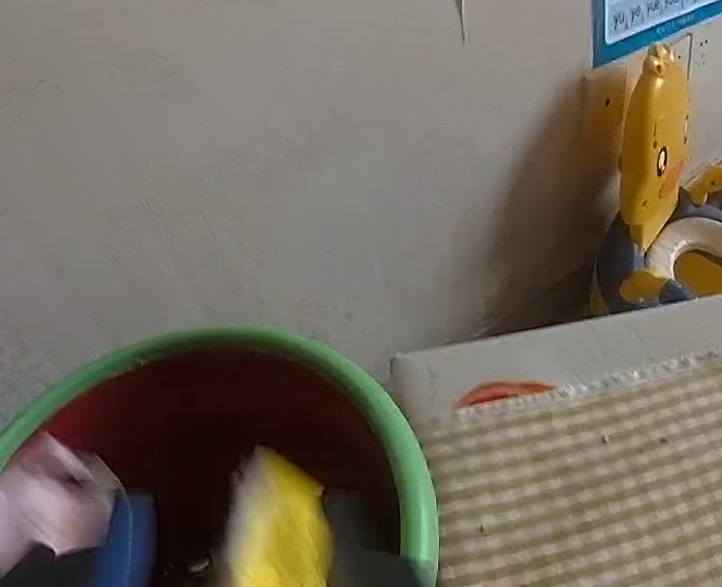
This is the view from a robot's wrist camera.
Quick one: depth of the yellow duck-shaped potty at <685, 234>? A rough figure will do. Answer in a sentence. The picture puts the yellow duck-shaped potty at <685, 234> at a depth of 739mm.
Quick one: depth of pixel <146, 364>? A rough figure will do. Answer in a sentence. The picture puts pixel <146, 364> at a depth of 317mm.
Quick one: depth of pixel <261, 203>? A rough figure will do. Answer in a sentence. The picture puts pixel <261, 203> at a depth of 462mm.
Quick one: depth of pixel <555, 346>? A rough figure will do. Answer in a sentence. The picture puts pixel <555, 346> at a depth of 310mm.
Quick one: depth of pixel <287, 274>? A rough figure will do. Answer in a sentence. The picture puts pixel <287, 274> at a depth of 523mm.
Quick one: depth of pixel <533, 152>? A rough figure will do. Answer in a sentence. The picture puts pixel <533, 152> at a depth of 624mm.
